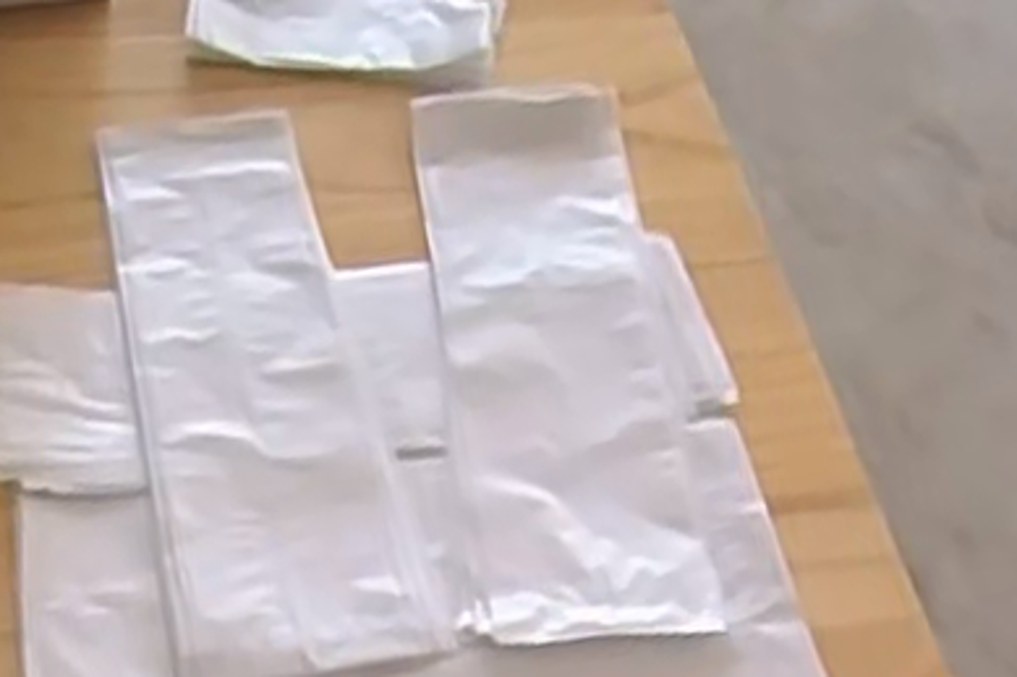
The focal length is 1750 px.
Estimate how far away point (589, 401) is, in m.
0.643
